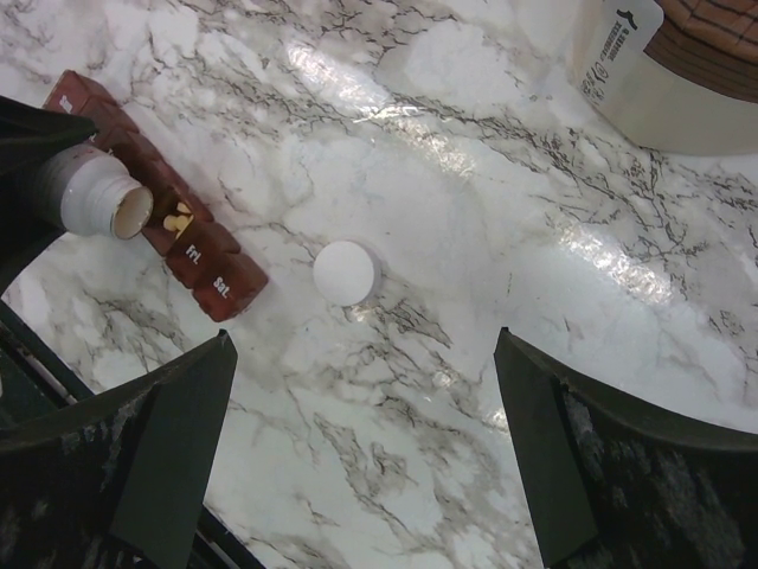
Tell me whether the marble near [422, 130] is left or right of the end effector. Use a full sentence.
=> Compared with the jaws, the marble near [422, 130] is off to the right.
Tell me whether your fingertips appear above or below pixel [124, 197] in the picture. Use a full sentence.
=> The fingertips appear below pixel [124, 197] in the picture.
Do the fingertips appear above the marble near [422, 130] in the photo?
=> No.
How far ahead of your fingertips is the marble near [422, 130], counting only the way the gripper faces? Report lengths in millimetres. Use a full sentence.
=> The approach depth from the fingertips to the marble near [422, 130] is about 156 mm.
